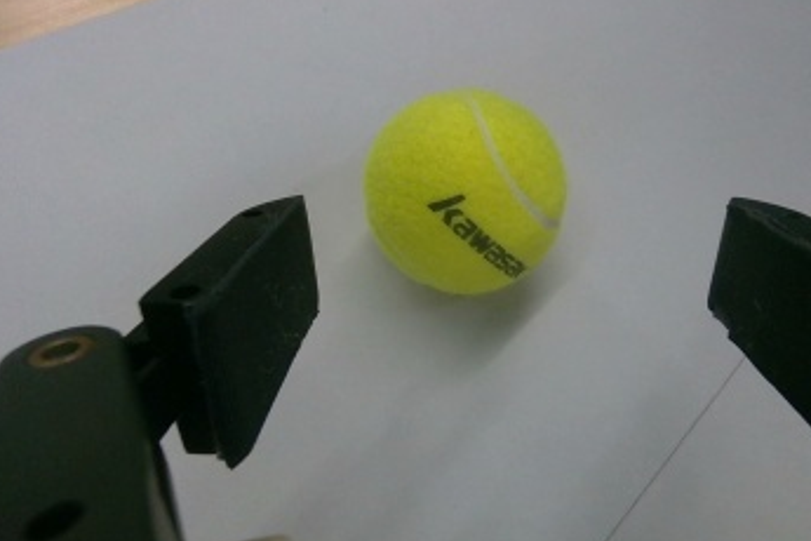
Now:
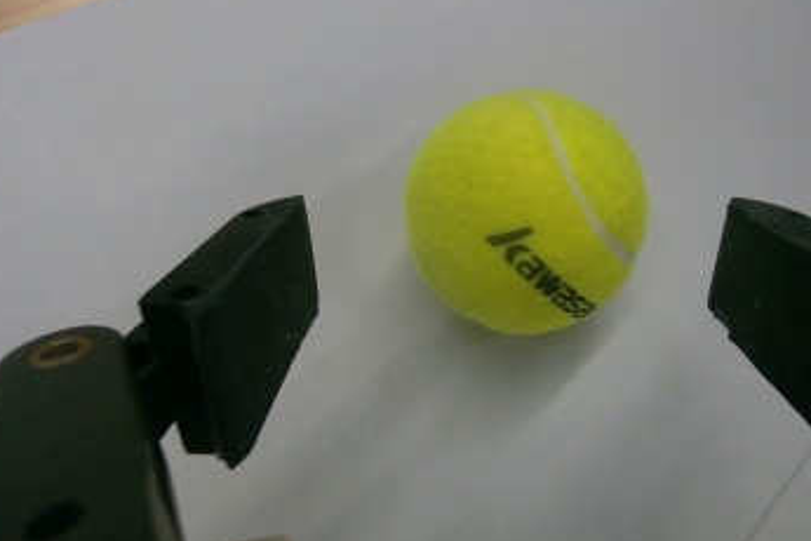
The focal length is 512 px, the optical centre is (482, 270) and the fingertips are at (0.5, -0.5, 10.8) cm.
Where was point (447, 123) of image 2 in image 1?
[397, 116]
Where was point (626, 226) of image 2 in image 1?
[544, 196]
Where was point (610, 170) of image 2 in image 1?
[528, 150]
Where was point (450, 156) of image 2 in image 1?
[398, 141]
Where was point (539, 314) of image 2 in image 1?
[476, 270]
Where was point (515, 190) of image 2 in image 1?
[449, 164]
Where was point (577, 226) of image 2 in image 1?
[500, 194]
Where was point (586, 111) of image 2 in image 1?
[510, 104]
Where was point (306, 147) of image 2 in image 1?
[282, 147]
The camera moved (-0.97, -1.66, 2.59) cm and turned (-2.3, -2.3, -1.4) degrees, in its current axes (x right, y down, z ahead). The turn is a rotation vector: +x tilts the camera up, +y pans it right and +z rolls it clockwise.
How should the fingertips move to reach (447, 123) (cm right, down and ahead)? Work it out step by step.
Match in image 1: (397, 116)
Lens distortion: small
With the camera's turn undone = (397, 116) rotated by (2.3, 2.3, 1.4) degrees = (421, 92)
Shift in y = 92 - 123 = -31 px
Pixels from centre = 92 - 270 = -178 px
Depth = (focal length * move down - pixels from centre * move ahead) / shift = (512 * (-1.66) - (-178) * 2.59) / (-31) = (-849.92 - (-461.02)) / (-31) = -388.9 / (-31) = 12.5 cm
Right of the camera = (x - centre x) * depth / focal length = (447 - 482) * 12.5 / 512 = -0.9 cm
Down from the camera = (y - centre y) * depth / focal length = (123 - 270) * 12.5 / 512 = -3.6 cm
Offset = (right, down, depth) - fingertips = (-0.9, -3.6, 12.5) - (0.5, -0.5, 10.8) = (-1.4, -3.1, 1.7) cm
Is that point where the fingertips would close? no
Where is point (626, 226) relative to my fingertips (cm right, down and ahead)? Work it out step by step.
Match in image 1: (544, 196)
Lens distortion: small
With the camera's turn undone = (544, 196) rotated by (2.3, 2.3, 1.4) degrees = (568, 176)
Shift in x = 568 - 626 = -58 px
Pixels from centre = 568 - 482 = 86 px
Depth = (focal length * move right - pixels from centre * move ahead) / shift = (512 * (-0.97) - 86 * 2.59) / (-58) = (-496.64 - 222.74) / (-58) = -719.38 / (-58) = 12.4 cm
Right of the camera = (x - centre x) * depth / focal length = (626 - 482) * 12.4 / 512 = 3.5 cm
Down from the camera = (y - centre y) * depth / focal length = (226 - 270) * 12.4 / 512 = -1.1 cm
Offset = (right, down, depth) - fingertips = (3.5, -1.1, 12.4) - (0.5, -0.5, 10.8) = (3.0, -0.6, 1.6) cm
Is that point where the fingertips would close? no
